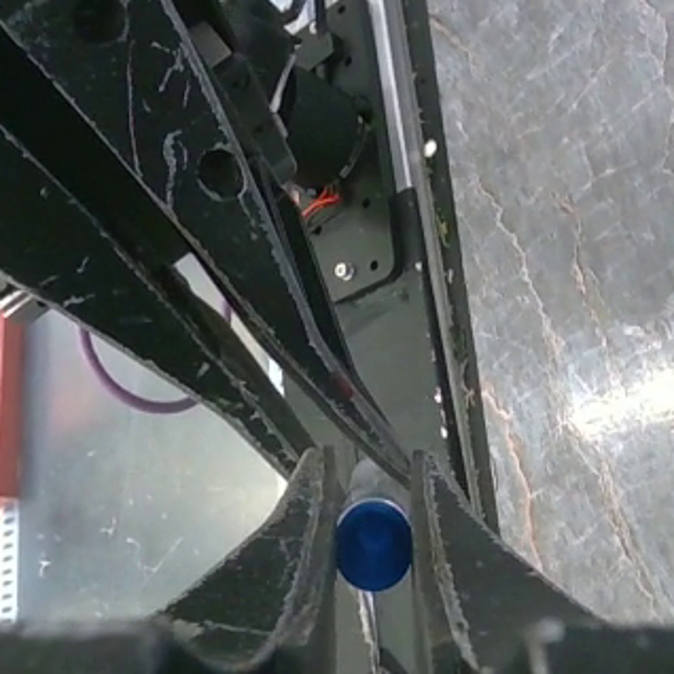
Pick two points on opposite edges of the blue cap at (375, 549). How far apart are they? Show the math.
Real size: about 1.4 cm
Edges: (375, 499), (375, 590)
Apparent size = 590 - 499 = 91 px
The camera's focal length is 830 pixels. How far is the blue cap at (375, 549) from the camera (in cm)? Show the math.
Depth = focal length * real size / apparent size = 830 * 1.4 / 91 = 12.8 cm
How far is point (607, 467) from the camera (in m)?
0.365
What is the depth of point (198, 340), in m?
0.153
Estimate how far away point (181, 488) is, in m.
0.566
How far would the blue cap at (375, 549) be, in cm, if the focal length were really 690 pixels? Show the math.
Depth = focal length * real size / apparent size = 690 * 1.4 / 91 = 10.6 cm
